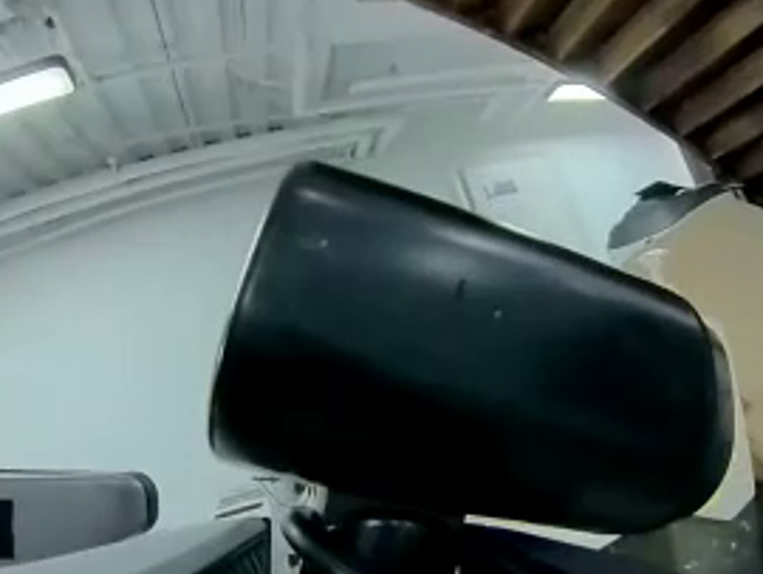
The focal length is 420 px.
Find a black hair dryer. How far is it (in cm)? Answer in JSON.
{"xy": [459, 352], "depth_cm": 7.1}
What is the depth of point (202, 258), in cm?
273.0
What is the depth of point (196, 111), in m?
2.46
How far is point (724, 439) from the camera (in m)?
0.08
